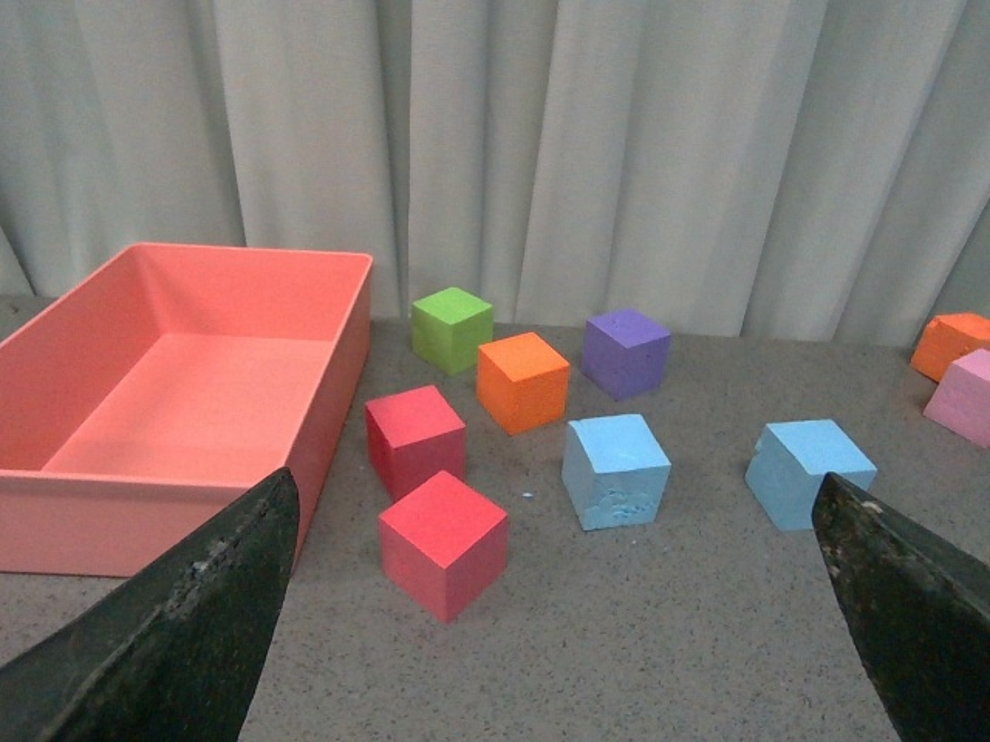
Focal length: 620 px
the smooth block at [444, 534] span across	3.2 inches.
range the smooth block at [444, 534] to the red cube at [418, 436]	3.7 inches.
